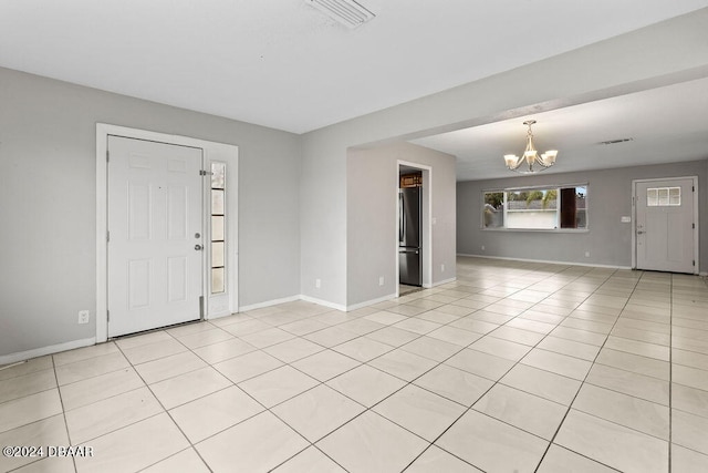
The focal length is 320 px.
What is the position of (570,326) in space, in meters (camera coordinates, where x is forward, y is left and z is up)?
(3.72, -2.49, -1.03)

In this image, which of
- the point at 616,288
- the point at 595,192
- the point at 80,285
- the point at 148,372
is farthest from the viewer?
the point at 595,192

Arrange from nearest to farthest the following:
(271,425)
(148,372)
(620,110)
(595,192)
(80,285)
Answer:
(271,425)
(148,372)
(80,285)
(620,110)
(595,192)

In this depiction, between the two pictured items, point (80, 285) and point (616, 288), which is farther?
point (616, 288)

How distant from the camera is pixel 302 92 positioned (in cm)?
332

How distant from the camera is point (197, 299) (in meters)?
3.96

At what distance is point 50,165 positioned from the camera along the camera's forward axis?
9.70ft

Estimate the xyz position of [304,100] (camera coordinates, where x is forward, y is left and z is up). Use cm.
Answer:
(354, 54, 149)

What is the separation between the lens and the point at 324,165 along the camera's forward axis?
4.62 meters

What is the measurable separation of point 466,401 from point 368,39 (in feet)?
8.67

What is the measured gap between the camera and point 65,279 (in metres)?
3.05

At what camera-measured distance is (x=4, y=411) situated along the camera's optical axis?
2096mm

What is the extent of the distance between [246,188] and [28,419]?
2977mm

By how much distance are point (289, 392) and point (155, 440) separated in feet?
2.70

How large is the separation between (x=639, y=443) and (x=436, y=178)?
15.8ft

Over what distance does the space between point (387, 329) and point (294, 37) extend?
9.65 feet

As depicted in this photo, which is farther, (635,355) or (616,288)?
(616,288)

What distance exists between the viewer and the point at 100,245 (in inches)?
127

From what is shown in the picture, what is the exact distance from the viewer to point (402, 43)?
241cm

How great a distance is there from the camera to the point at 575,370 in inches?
104

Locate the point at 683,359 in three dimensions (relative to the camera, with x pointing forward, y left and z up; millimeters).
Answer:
(2820, -2880, -1075)

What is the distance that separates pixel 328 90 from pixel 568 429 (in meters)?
3.32

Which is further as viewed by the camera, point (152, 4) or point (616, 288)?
point (616, 288)
